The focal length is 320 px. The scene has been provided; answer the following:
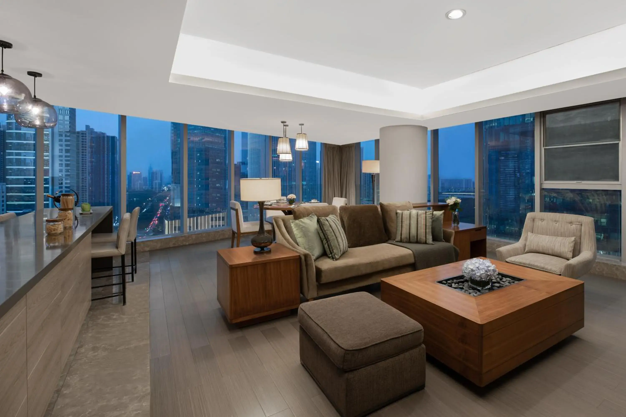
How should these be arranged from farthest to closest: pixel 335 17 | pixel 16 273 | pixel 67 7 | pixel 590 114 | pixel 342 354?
pixel 590 114, pixel 335 17, pixel 67 7, pixel 342 354, pixel 16 273

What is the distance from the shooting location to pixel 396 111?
16.6 feet

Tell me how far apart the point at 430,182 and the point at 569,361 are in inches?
194

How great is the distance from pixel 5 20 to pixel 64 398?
7.97ft

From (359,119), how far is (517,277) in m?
3.38

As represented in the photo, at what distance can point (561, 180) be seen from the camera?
4793 millimetres

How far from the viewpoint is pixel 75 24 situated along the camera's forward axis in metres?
2.17

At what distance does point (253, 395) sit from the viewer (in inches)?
74.7

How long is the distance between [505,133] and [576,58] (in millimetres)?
2120

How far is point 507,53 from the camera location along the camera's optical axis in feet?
12.0

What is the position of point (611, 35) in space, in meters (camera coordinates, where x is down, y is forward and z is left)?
(-1.75, 3.22, -3.03)

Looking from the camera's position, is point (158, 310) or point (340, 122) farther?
point (340, 122)

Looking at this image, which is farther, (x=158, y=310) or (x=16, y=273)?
(x=158, y=310)

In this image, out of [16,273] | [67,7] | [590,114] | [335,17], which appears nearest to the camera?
[16,273]

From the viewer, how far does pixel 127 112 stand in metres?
4.65

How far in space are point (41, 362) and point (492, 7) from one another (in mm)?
3891

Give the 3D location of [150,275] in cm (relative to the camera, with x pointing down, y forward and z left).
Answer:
(90, 428, 219)

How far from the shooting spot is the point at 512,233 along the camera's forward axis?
5.59 meters

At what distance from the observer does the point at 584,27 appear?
10.0 feet

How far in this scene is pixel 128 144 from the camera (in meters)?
5.67

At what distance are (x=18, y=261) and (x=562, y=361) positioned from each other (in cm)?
329

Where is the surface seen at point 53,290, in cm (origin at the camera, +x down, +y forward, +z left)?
(45, 175, 143)

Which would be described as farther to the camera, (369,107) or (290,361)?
(369,107)
